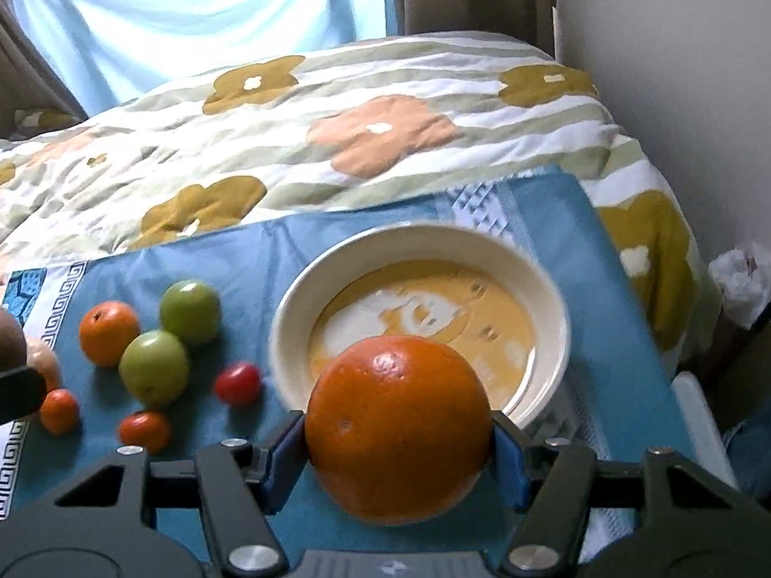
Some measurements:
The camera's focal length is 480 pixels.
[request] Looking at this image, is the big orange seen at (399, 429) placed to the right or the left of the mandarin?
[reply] right
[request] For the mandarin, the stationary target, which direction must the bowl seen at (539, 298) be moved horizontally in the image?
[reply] left
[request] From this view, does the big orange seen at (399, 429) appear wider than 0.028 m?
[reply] Yep
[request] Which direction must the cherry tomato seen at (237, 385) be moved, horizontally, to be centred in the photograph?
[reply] right
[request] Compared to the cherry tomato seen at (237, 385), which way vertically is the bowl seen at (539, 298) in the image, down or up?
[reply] up
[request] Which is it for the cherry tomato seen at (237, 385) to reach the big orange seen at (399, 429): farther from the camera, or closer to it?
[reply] closer
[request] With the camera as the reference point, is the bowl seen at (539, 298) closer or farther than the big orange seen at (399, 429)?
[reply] farther
